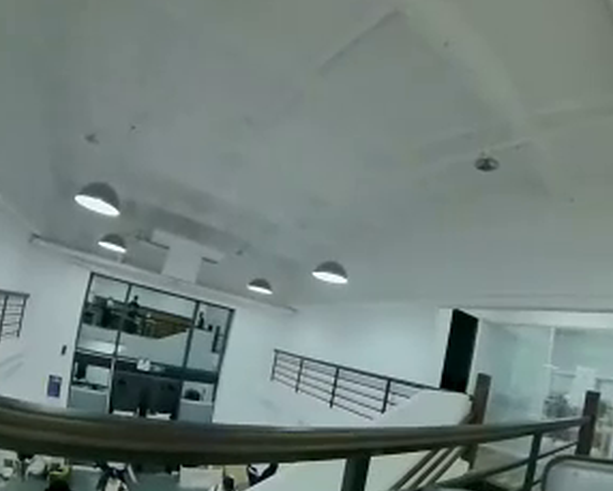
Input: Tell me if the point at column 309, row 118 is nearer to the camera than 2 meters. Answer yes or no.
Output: no
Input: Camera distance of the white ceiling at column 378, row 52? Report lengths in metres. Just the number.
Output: 2.70
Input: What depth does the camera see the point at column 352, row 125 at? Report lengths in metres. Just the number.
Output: 3.62
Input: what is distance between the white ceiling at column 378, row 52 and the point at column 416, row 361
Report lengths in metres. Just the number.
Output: 4.25
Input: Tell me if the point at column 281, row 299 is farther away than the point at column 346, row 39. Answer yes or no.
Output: yes
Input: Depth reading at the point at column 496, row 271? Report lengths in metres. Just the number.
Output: 3.56
